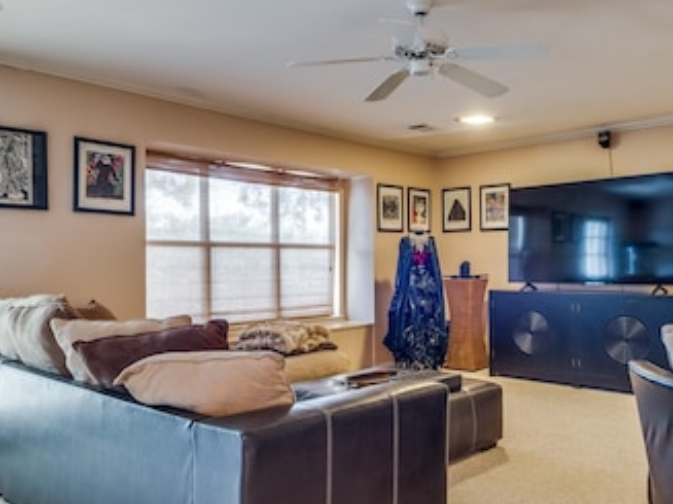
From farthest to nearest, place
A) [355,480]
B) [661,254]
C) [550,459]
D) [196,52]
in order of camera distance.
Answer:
[661,254]
[196,52]
[550,459]
[355,480]

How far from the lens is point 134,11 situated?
3.28 meters

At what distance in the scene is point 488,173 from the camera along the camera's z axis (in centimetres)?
655

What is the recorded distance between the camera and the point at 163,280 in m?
5.06

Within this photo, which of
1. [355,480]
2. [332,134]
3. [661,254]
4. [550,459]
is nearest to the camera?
[355,480]

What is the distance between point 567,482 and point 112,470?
80.3 inches

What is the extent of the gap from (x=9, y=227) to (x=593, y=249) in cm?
434

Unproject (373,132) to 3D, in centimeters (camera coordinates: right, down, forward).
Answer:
(37, -109, 592)

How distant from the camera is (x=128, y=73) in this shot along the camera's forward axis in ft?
14.2

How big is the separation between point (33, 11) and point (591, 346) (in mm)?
4440

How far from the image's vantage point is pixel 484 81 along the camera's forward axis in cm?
314

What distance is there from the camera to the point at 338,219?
6.44 m

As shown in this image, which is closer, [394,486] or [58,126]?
[394,486]

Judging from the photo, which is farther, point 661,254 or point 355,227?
point 355,227

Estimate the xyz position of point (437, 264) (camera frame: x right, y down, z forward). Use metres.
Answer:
(1.00, 0.13, 6.08)

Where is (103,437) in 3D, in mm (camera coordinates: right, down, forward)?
(-736, 602, 2109)

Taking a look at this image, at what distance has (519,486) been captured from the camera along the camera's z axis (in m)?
2.85

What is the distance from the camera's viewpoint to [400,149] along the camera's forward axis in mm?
6589

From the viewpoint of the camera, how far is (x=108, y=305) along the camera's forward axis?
447cm

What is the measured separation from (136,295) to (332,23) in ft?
7.83

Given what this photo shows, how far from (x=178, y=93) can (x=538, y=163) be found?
3396 mm

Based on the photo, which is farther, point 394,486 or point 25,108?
point 25,108

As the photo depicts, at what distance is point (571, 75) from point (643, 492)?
2.64 metres
